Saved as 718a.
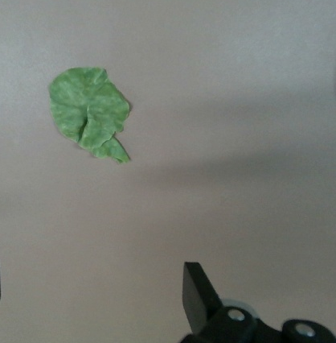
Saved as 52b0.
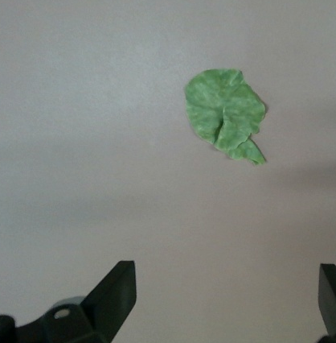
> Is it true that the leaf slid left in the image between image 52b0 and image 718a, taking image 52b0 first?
yes
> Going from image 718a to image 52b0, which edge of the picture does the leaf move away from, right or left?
left
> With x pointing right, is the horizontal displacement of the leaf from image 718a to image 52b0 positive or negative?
positive
